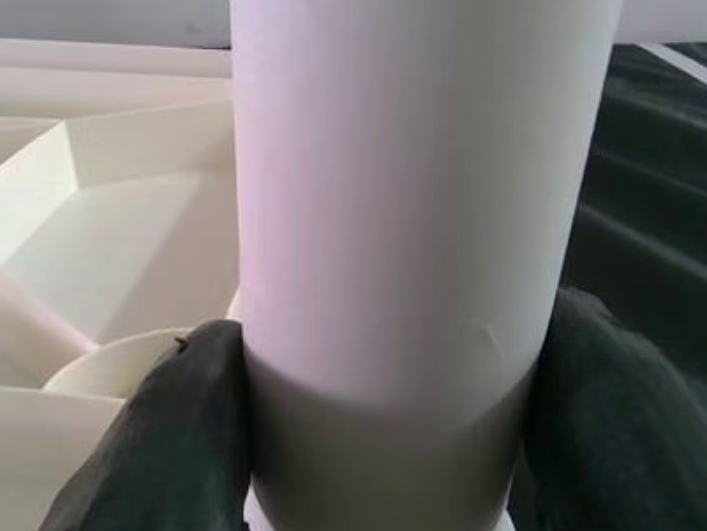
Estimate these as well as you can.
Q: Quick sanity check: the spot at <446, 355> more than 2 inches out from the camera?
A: yes
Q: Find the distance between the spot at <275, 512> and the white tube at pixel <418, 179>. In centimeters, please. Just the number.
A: 4.6
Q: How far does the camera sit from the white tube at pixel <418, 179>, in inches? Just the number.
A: 2.5
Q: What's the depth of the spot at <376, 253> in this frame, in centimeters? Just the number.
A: 6.7
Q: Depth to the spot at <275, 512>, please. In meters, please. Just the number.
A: 0.085
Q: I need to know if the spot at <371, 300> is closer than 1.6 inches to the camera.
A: no
